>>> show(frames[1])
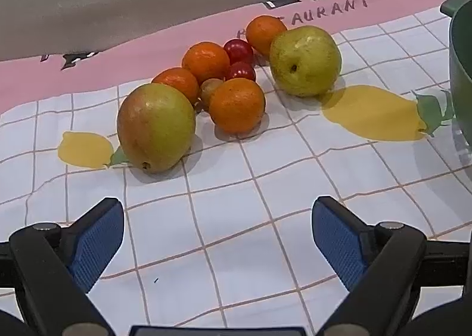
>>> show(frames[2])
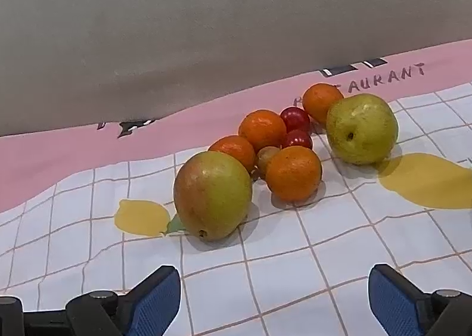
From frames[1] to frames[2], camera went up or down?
up
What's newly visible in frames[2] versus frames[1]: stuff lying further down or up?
up
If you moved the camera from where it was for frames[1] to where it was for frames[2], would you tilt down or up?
up
